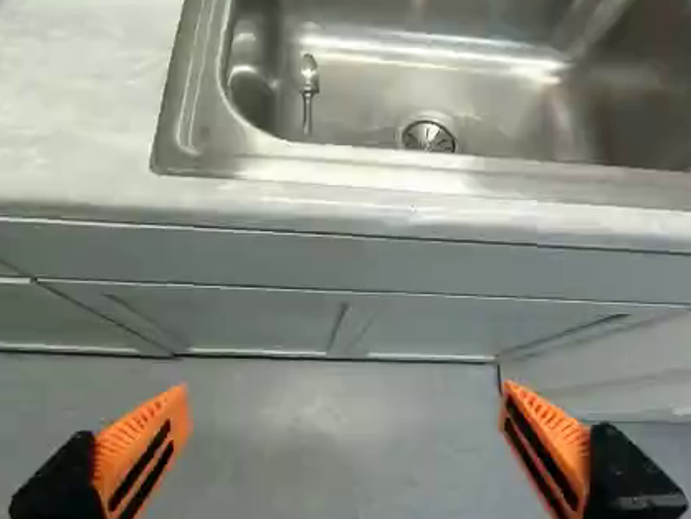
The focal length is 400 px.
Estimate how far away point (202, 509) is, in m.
0.98
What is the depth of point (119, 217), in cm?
33.2
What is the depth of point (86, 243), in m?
0.38
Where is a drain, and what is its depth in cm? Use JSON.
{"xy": [422, 136], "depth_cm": 61.4}
